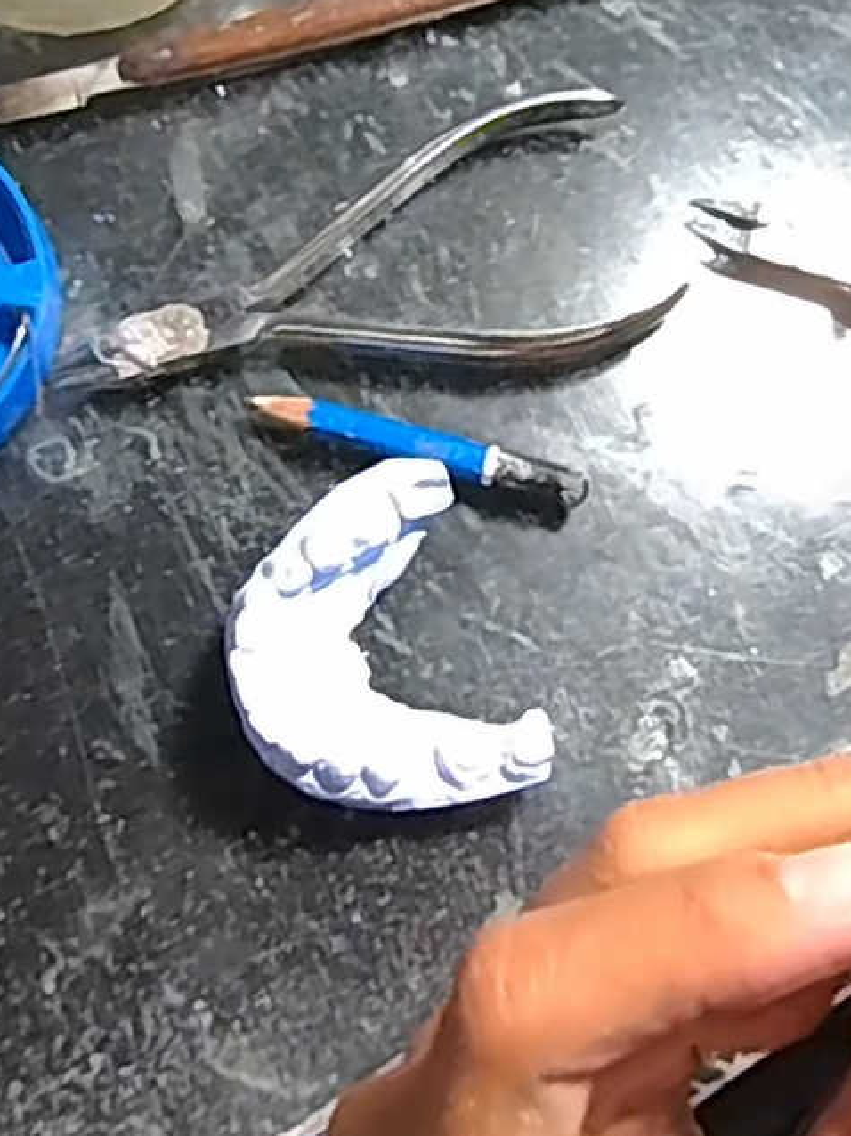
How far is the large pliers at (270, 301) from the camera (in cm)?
23.3
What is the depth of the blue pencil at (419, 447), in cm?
22.5
